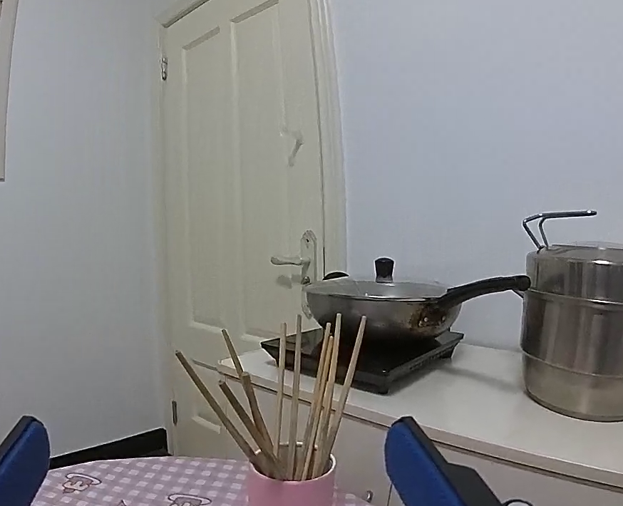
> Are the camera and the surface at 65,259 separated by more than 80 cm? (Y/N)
Y
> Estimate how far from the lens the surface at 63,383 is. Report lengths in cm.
153.5 cm
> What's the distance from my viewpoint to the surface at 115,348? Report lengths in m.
1.716 m
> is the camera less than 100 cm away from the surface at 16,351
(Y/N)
N
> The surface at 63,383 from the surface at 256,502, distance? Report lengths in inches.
61.2 in
